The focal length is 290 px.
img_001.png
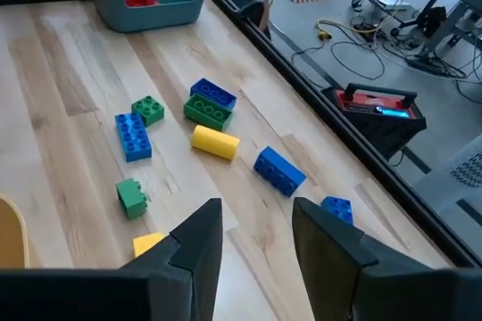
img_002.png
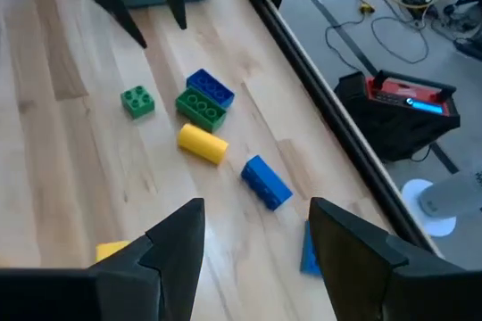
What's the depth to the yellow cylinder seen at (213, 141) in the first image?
379 mm
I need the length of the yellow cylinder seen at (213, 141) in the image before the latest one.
62 mm
